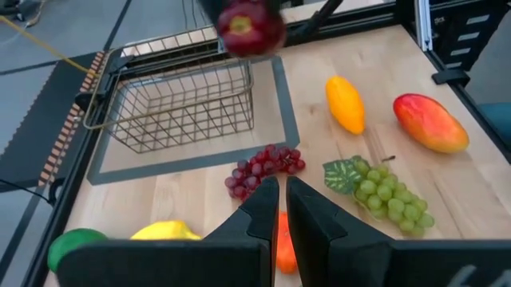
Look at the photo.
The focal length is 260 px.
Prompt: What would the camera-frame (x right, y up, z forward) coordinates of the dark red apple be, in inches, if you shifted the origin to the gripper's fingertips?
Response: (-0.6, 4.9, 4.7)

